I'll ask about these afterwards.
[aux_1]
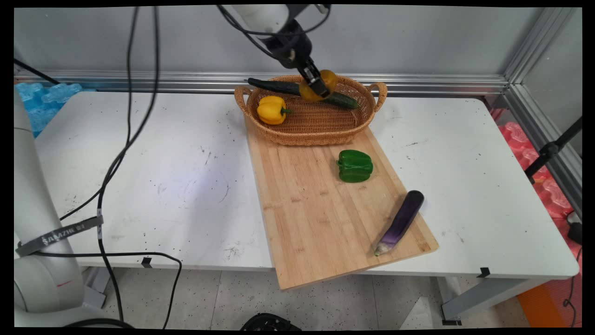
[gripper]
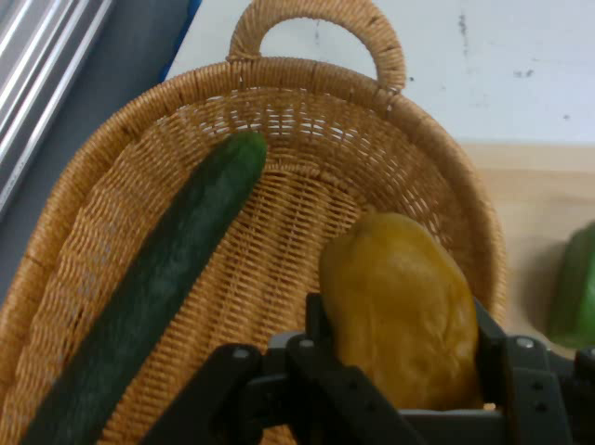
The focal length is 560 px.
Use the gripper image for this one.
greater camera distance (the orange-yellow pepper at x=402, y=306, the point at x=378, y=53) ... The point at x=378, y=53.
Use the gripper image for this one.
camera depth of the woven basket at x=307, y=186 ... 39.6 cm.
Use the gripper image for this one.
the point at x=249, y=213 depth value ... 39.3 cm.
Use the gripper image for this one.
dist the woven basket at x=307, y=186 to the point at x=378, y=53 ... 10.7 cm.
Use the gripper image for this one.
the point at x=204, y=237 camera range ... 33.7 cm.
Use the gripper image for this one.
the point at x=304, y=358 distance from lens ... 12.7 cm.
